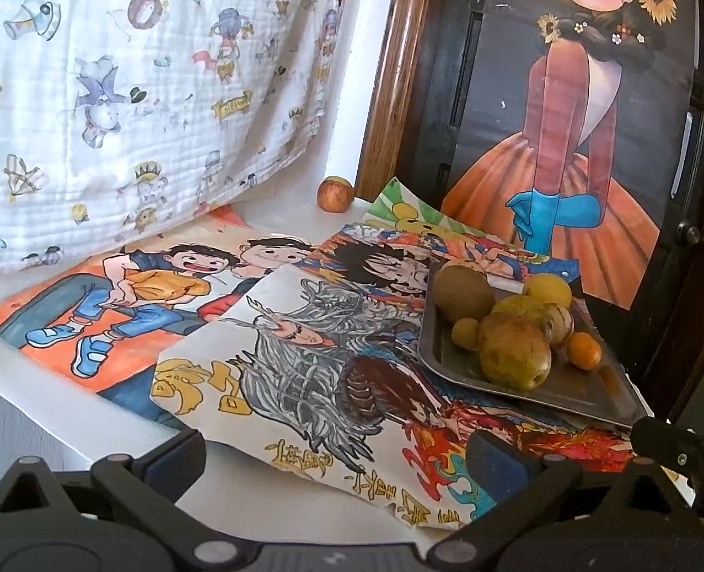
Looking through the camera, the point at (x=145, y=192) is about 0.332 m away.
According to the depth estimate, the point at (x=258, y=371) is 0.234 m from the camera.
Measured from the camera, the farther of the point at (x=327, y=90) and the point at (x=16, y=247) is the point at (x=327, y=90).
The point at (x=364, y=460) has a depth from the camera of 0.175 m.
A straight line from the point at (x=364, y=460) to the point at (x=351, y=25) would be 0.816 m long.
